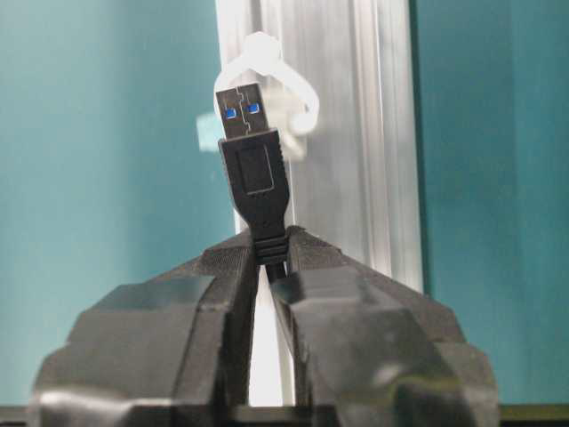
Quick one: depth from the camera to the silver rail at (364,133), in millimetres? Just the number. 185
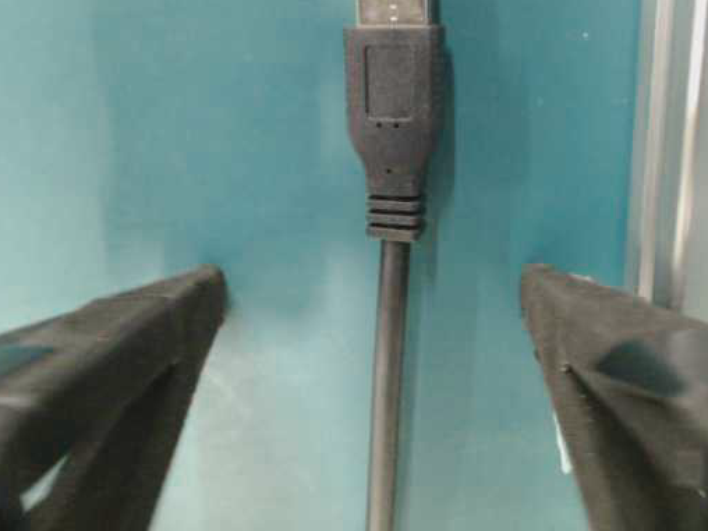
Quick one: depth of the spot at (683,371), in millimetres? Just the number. 97
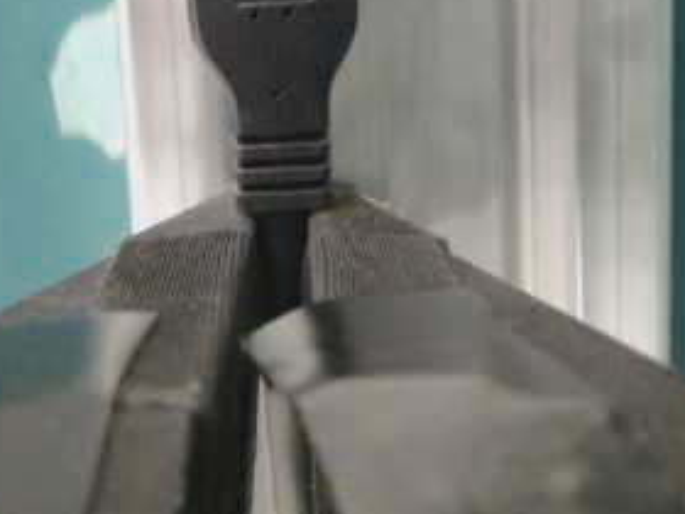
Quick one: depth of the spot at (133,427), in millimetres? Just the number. 91
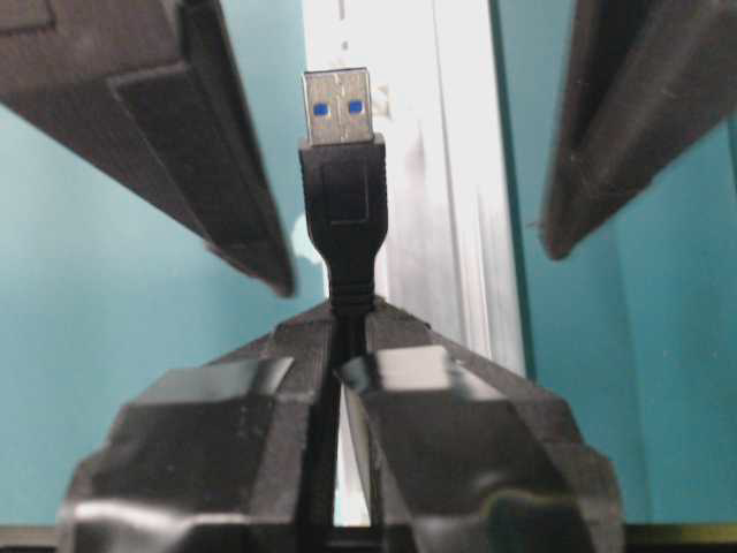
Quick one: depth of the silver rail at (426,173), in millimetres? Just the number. 241
